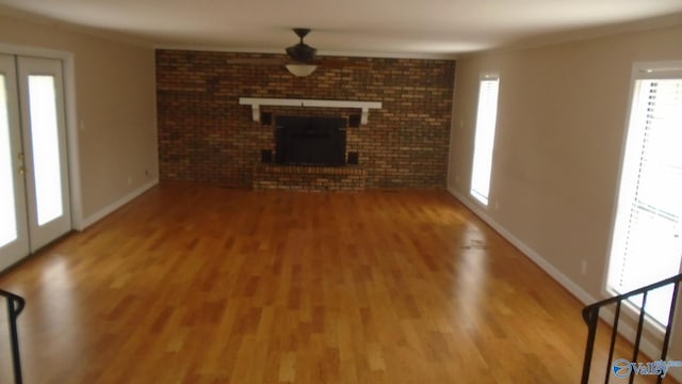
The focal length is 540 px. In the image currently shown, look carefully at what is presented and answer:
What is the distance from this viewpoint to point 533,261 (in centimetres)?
560

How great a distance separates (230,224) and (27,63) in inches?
111

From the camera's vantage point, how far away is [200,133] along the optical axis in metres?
8.99

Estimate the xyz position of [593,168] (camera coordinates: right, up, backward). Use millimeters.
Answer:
(2109, 201, -4496)

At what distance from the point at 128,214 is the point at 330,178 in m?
3.28

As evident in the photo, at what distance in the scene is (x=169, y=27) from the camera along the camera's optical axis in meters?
5.39

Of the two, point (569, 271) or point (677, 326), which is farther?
point (569, 271)

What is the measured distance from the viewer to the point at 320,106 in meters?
8.91

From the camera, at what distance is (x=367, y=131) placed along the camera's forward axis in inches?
359

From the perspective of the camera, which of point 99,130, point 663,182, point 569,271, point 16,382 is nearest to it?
point 16,382

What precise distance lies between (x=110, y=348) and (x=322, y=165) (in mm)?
5757

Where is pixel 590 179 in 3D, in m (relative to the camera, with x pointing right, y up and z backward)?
(2.11, 0.10, -4.53)

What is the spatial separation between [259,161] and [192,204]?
5.58ft

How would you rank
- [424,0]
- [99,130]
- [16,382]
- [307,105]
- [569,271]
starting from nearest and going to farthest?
[16,382] < [424,0] < [569,271] < [99,130] < [307,105]

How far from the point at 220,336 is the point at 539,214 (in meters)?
3.48

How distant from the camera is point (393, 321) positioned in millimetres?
4117

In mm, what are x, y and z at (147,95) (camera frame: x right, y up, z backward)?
(-3055, 1523, -8484)

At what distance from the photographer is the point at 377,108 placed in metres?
8.95

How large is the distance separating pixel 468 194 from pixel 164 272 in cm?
479

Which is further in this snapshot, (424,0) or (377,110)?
(377,110)

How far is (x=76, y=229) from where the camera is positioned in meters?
6.15

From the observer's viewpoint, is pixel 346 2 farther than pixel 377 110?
No

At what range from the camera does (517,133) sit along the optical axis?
6.19 m
